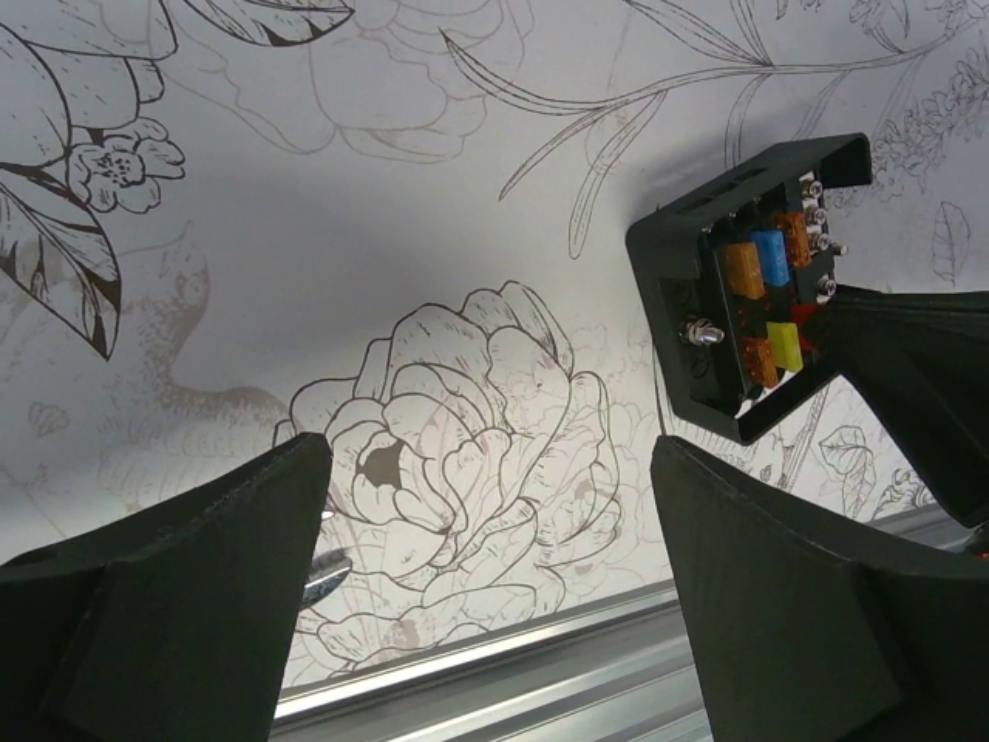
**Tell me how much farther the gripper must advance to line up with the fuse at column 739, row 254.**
about 7.4 cm

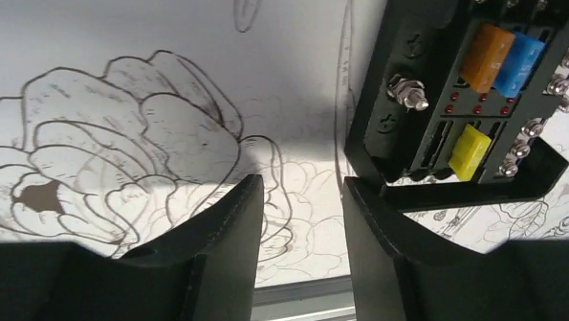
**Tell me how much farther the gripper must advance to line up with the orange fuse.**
about 0.8 cm

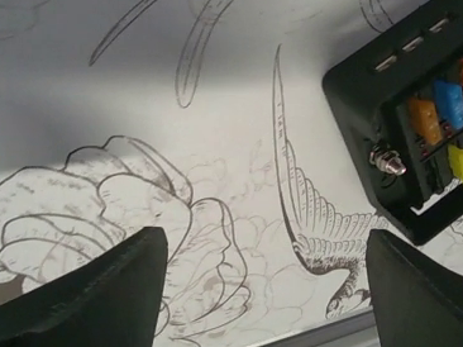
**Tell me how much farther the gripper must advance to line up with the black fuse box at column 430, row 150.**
about 5.4 cm

